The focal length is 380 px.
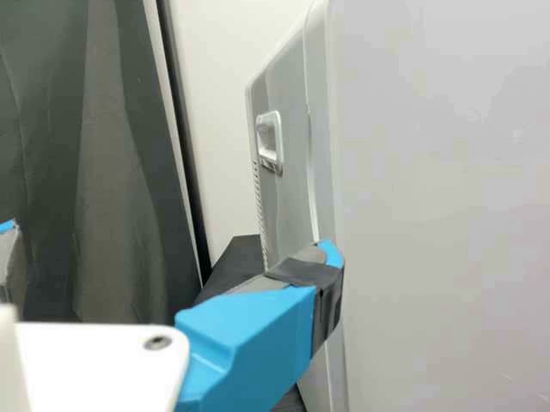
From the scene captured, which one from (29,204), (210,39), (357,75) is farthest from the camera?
(210,39)

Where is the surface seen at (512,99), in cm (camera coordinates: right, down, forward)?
(12.4, -5.6, 20.2)

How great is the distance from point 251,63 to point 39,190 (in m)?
0.587

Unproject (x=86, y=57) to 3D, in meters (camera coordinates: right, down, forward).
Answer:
(-0.379, -0.304, 0.792)

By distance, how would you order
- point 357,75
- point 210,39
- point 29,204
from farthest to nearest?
point 210,39 → point 29,204 → point 357,75

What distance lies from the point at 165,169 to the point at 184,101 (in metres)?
0.248

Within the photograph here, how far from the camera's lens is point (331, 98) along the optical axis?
18.6cm

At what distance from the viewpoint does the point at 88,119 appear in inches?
31.89

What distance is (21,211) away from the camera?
76.5 cm

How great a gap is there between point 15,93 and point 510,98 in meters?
0.827

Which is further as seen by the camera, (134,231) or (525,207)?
(134,231)

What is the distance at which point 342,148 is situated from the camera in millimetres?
193

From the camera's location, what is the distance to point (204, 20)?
1.002 meters

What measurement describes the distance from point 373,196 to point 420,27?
83mm

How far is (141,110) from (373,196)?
77.7 centimetres

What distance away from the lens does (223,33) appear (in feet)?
3.300

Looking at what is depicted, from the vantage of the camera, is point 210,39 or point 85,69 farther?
point 210,39

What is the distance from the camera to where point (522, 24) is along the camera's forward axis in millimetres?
193

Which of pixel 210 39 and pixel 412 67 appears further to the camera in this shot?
pixel 210 39

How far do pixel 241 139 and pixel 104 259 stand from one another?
1.512 ft

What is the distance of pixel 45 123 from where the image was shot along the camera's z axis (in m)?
0.770

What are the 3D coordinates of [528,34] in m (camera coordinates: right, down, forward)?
(0.127, -0.086, 0.195)

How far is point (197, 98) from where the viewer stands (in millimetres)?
1047
